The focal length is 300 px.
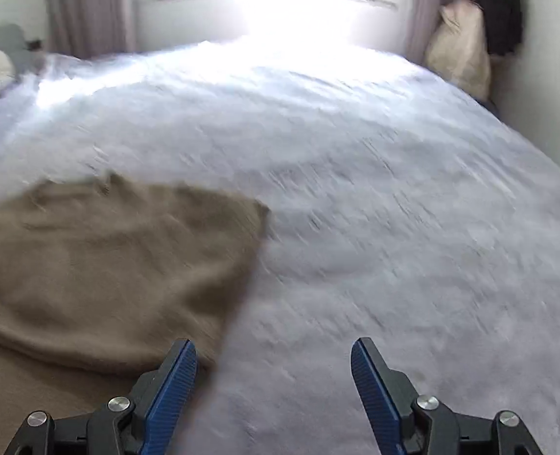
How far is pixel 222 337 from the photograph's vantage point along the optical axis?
0.17 metres

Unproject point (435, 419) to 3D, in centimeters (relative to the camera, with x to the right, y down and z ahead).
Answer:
(4.2, 4.9, 6.0)

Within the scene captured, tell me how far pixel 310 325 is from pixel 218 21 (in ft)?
5.82

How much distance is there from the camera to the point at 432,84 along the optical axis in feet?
2.51

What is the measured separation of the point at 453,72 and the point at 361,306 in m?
1.62

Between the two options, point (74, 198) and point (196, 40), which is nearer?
point (74, 198)

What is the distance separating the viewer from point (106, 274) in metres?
0.21

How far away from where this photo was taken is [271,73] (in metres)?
0.66

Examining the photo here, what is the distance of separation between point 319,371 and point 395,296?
7.8 cm

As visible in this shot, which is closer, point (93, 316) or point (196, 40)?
point (93, 316)

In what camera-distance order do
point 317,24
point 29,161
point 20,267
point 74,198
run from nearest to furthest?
1. point 20,267
2. point 74,198
3. point 29,161
4. point 317,24

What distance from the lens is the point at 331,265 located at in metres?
0.22

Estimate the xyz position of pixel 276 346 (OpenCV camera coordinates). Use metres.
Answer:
(-0.002, 0.069, 0.167)

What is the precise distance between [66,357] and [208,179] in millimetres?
215

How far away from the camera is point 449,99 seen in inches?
26.24

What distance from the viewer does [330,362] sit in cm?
15.7

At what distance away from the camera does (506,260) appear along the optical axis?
0.22 m

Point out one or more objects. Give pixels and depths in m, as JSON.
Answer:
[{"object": "sweater", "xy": [95, 276], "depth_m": 0.206}]
